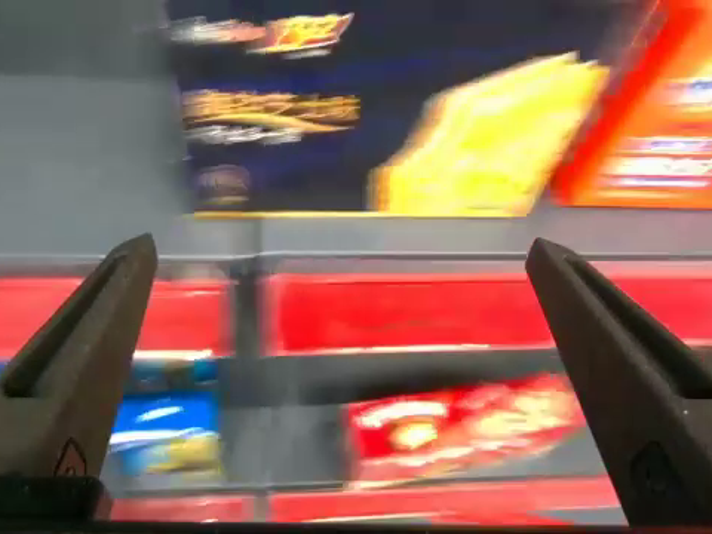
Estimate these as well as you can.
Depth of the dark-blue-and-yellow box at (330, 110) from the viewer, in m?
It's about 0.181m away.
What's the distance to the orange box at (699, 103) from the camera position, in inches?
Around 8.2in.
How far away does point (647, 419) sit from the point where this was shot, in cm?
That's 8.5cm.
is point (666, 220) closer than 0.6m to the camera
yes
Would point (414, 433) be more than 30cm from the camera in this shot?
yes
